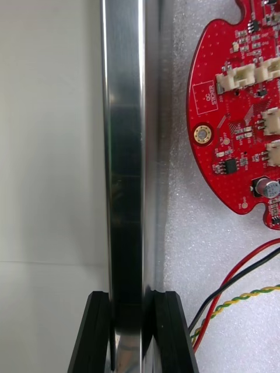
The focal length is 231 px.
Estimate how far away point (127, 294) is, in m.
0.081
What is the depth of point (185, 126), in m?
0.087
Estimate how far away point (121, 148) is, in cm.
7.0
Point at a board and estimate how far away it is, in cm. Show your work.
Location: (234, 128)
Edge pixels: (233, 24), (233, 210)
Apparent size = 210 - 24 = 186 px
Physical size ≈ 5.9 cm
Depth = focal length · physical size / apparent size = 231 · 5.9 / 186 = 7.3 cm
